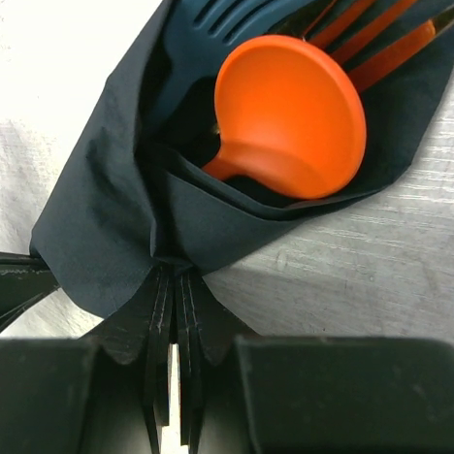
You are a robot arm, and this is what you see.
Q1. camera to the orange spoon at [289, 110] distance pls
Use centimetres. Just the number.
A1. 8.5

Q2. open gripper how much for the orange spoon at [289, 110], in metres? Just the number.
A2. 0.036

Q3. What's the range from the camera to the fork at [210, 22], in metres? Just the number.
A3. 0.093

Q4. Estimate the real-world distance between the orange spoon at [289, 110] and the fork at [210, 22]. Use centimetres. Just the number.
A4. 3.1

